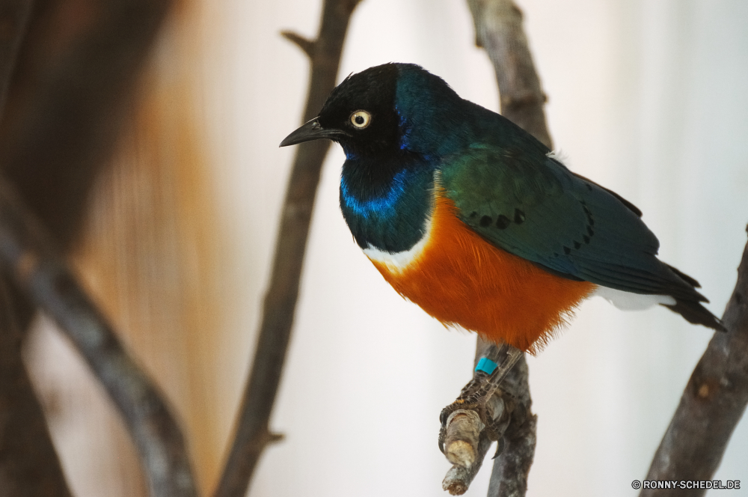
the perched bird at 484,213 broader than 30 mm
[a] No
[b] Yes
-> [b]
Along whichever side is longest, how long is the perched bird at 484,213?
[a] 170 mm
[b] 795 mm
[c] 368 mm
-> [a]
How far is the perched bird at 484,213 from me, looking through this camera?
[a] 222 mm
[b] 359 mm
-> [b]
